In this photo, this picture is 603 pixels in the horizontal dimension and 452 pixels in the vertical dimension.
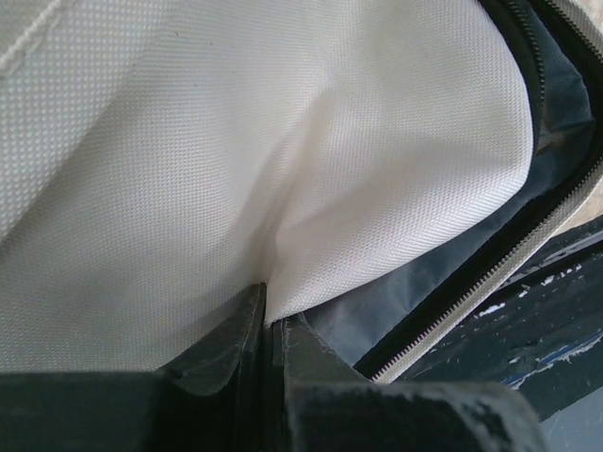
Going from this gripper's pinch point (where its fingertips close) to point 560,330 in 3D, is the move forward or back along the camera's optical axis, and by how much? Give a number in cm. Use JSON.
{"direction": "forward", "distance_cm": 12.3}

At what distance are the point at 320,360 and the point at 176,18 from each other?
94 millimetres

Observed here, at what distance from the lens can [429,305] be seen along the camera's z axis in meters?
0.150

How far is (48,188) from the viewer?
107 mm

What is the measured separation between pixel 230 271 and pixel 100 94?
0.070m

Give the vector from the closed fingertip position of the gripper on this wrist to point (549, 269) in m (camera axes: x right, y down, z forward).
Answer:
(0.166, 0.002, 0.108)

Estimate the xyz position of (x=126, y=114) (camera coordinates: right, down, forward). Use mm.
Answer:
(-48, -31, 111)

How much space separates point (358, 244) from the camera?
0.127 metres

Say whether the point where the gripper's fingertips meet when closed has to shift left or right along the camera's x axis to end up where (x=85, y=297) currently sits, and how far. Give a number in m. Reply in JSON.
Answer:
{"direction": "left", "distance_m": 0.056}

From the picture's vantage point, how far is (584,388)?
0.298m

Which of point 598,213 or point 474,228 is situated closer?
point 474,228

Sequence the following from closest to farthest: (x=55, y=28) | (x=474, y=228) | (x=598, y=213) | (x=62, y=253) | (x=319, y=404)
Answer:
1. (x=319, y=404)
2. (x=55, y=28)
3. (x=62, y=253)
4. (x=474, y=228)
5. (x=598, y=213)

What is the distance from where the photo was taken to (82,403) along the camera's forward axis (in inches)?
1.23

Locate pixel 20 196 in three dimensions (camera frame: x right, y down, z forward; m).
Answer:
(-0.065, -0.007, 0.092)

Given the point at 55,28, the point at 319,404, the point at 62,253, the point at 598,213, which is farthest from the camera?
the point at 598,213

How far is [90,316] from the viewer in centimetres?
12.5

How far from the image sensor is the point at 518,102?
0.405ft

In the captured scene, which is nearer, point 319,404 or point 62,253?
point 319,404

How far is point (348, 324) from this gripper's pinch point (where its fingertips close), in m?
0.030

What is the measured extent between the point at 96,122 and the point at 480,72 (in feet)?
0.377

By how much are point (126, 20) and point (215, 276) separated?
0.267ft

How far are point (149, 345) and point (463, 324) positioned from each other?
17.8 centimetres

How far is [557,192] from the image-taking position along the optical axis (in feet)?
0.461

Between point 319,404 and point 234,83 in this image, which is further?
point 234,83

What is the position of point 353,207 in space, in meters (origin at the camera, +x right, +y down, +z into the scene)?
(0.017, -0.006, 0.135)

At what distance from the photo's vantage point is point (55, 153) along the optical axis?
9.5 centimetres

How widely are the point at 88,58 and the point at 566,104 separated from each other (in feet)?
0.480
